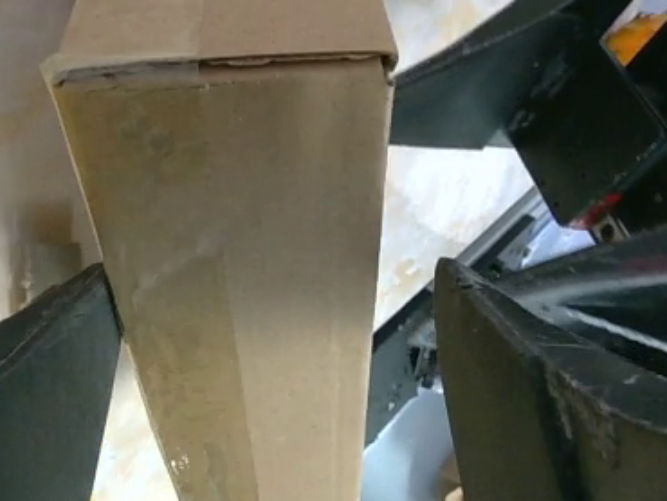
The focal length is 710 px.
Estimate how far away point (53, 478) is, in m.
0.10
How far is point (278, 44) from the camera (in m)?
0.10
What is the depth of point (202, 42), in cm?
10.4
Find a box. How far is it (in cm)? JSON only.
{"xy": [219, 71], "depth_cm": 10.2}
